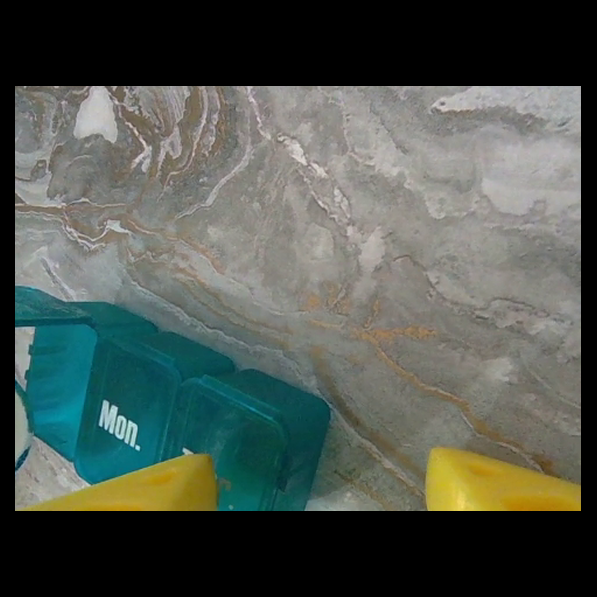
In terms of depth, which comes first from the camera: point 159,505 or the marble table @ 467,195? point 159,505
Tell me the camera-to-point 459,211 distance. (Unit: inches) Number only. 3.6
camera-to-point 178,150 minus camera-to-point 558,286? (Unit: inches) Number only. 1.9
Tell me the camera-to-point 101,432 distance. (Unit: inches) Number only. 4.4
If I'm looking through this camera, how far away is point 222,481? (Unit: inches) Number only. 3.8
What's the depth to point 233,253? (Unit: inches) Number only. 4.8
